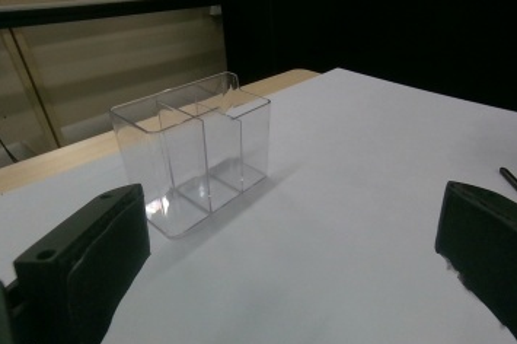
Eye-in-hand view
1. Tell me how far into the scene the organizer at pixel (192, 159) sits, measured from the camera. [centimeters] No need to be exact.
The camera is 24 centimeters from the organizer at pixel (192, 159).
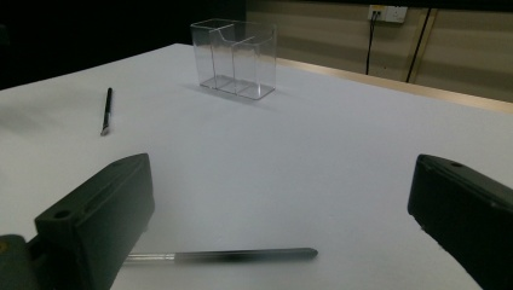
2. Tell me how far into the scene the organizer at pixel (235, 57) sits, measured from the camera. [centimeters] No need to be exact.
The camera is 39 centimeters from the organizer at pixel (235, 57).
